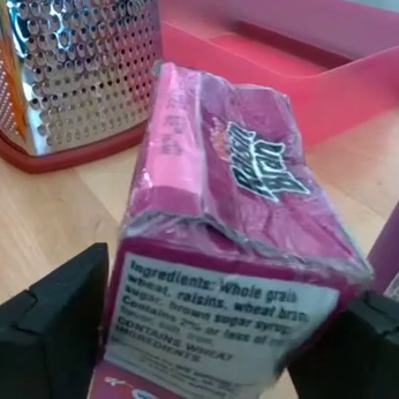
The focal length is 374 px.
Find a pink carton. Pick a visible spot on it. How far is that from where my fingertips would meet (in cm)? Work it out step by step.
Where the fingertips would meet: pixel (180, 258), depth ≈ 10.9 cm
Pink carton: pixel (237, 233), depth ≈ 6.5 cm
Forward = object depth - fingertip depth = 6.5 - 10.9 = -4.4 cm
Right of the fingertips ≈ 0.5 cm
Down from the fingertips ≈ -1.2 cm
Total distance = √(forward² + right² + down²) = √((-4.4)² + 0.5² + (-1.2)²) = 4.6 cm
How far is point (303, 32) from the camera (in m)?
0.400
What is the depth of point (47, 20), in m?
0.224
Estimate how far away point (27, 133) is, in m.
0.262
